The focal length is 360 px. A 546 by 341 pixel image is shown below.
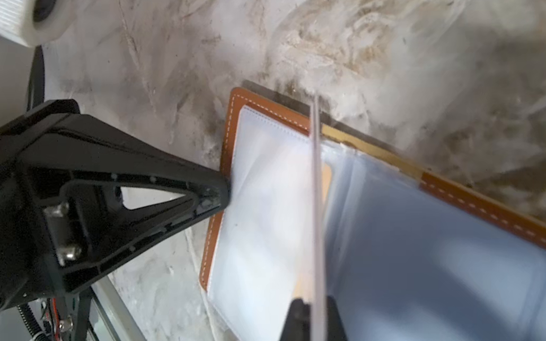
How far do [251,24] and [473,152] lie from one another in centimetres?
11.5

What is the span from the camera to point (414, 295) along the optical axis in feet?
0.382

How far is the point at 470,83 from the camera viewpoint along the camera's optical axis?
3.90 inches

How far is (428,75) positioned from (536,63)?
0.100 feet

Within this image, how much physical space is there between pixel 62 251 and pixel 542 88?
0.615 ft

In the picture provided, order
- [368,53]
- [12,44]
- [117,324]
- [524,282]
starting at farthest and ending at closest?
[117,324], [12,44], [368,53], [524,282]

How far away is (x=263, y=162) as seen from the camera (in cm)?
16.3

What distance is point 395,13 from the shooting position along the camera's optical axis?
113mm

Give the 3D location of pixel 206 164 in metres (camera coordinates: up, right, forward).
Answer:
(0.005, -0.036, 0.206)

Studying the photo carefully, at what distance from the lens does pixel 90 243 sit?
0.176 m

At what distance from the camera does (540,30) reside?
0.276 ft

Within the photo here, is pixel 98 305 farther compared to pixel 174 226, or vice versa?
pixel 98 305

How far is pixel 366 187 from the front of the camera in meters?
0.126

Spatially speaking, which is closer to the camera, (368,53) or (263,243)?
(368,53)

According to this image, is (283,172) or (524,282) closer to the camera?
(524,282)

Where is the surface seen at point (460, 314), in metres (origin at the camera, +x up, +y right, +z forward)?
(-0.039, 0.056, 0.106)

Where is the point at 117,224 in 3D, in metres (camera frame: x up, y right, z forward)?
(-0.023, -0.074, 0.189)

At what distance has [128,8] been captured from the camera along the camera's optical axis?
0.265 m

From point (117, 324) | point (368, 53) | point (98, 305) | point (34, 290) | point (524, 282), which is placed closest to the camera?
point (524, 282)

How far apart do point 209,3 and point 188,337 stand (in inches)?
7.15

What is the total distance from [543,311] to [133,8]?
0.915 ft

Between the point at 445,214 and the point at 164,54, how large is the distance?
0.632 feet

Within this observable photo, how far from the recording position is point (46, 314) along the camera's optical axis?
0.443 m
